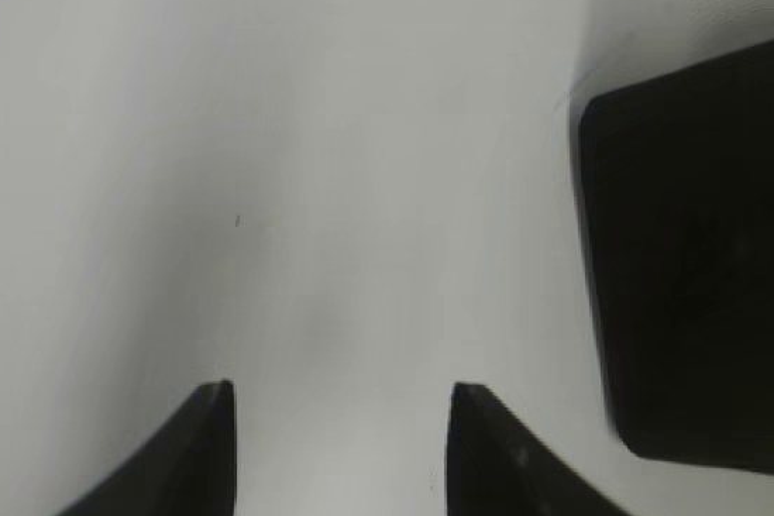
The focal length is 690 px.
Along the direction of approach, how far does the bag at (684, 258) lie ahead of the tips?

It's 12.1 centimeters.

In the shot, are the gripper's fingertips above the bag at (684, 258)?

No.

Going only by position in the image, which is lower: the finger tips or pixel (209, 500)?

In the image, pixel (209, 500) appears lower than the finger tips.

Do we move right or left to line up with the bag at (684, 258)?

Easy: right.

